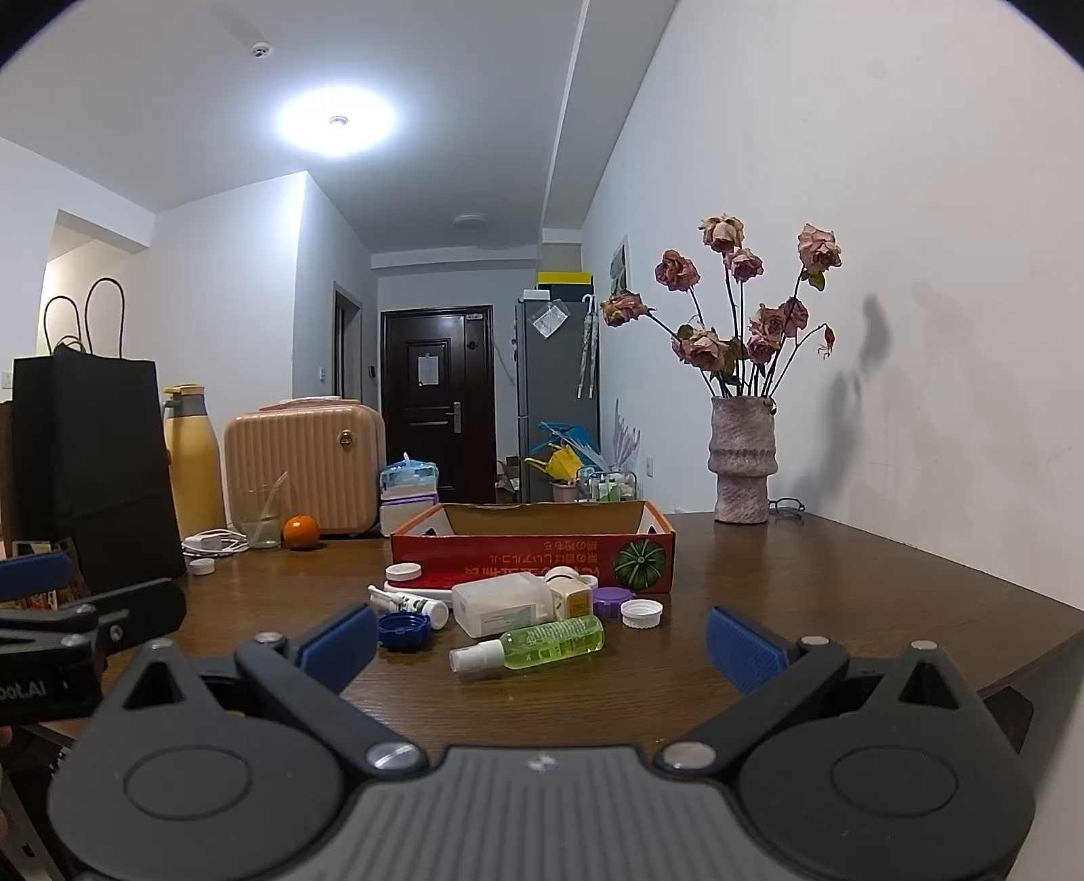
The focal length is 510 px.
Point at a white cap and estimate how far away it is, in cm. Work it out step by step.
Pixel: (642, 614)
Opposite edges: (620, 614), (662, 614)
Span in pixels = 662 - 620 = 42 px
Physical span ≈ 4.0 cm
Distance from the camera = focal length * physical span / span in pixels = 510 * 4.0 / 42 = 48.6 cm
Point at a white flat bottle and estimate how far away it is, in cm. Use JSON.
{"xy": [502, 604], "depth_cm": 45.2}
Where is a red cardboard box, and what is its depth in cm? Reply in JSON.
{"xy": [536, 547], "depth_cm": 55.5}
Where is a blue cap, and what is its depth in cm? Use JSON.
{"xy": [404, 629], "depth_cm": 42.3}
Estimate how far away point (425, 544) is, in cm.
56.2
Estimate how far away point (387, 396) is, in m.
4.913
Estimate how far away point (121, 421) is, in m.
0.475
